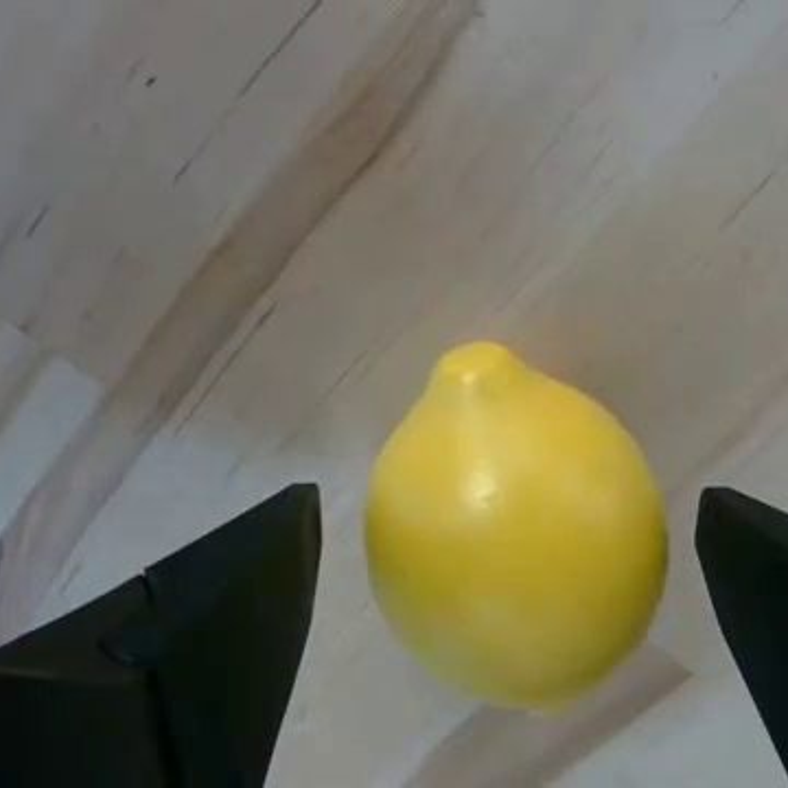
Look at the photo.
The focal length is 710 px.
Please tell me the depth of the lemon as seen from the camera.
9 cm

